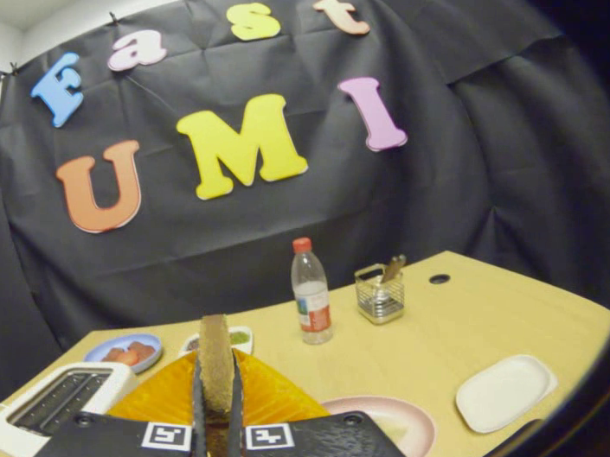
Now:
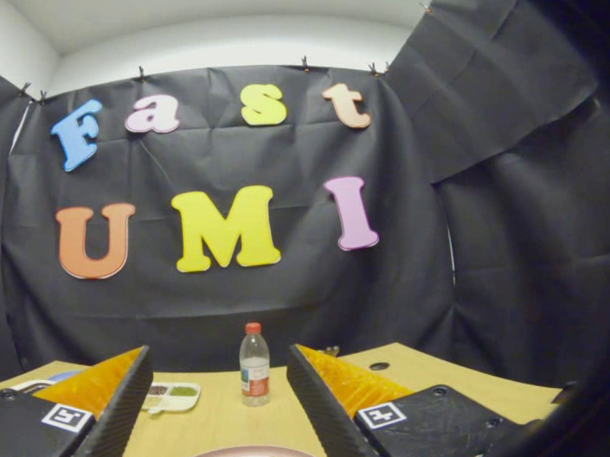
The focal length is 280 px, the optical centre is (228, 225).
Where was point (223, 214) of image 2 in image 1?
[236, 129]
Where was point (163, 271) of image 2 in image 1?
[183, 203]
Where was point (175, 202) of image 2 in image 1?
[180, 126]
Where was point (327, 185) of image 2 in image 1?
[341, 86]
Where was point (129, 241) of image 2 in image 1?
[139, 179]
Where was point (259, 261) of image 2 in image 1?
[285, 173]
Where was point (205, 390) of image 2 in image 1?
[257, 331]
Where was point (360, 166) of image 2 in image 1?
[370, 68]
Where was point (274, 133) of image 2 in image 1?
[272, 44]
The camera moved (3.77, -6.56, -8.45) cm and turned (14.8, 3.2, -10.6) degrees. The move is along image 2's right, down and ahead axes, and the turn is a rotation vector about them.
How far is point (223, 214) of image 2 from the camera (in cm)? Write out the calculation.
Same point in image 1: (236, 129)
Lens distortion: too large to triangulate
Depth by eye ≈ 98.0 cm
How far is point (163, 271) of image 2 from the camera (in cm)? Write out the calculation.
Same point in image 1: (183, 203)
Lens distortion: too large to triangulate
Depth by eye ≈ 92.2 cm
